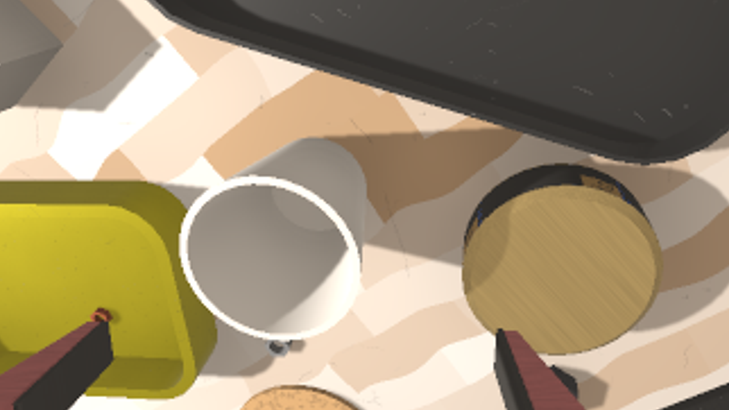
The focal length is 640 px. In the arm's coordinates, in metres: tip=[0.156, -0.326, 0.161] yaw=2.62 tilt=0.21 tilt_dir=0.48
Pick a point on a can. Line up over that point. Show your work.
Can: pixel (560, 259)
Going straight down, the gripper lands at: (387, 143)
Error right in the image ~ 0.080 m
Error up in the image ~ -0.035 m
Image right, in the arm's axes = (cos(yaw), sin(yaw)) = (cos(2.62), sin(2.62)) = (-0.867, 0.498)
Image up, in the arm's axes = (-sin(yaw), cos(yaw)) = (-0.498, -0.867)
Move = error right * image right + error up * image up = 0.080 * (-0.867, 0.498) + (-0.035) * (-0.498, -0.867) = (-0.052, 0.070) m
Goal = tip + move = (0.156, -0.326) + (-0.052, 0.070) = (0.104, -0.256) m
Distance to move = sqrt((-0.052)**2 + 0.070**2) = 0.087 m
Already lined up (within 0.02 m)? 0.087 >= 0.02, so no
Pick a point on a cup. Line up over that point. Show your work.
Cup: pixel (279, 241)
Going straight down, the gripper lands at: (387, 143)
Error right in the image ~ -0.048 m
Error up in the image ~ -0.044 m
Image right, in the arm's axes = (cos(yaw), sin(yaw)) = (cos(2.62), sin(2.62)) = (-0.867, 0.498)
Image up, in the arm's axes = (-sin(yaw), cos(yaw)) = (-0.498, -0.867)
Move = error right * image right + error up * image up = -0.048 * (-0.867, 0.498) + (-0.044) * (-0.498, -0.867) = (0.064, 0.014) m
Goal = tip + move = (0.156, -0.326) + (0.064, 0.014) = (0.220, -0.312) m
Distance to move = sqrt(0.064**2 + 0.014**2) = 0.066 m
Already lined up (within 0.02 m)? 0.066 >= 0.02, so no
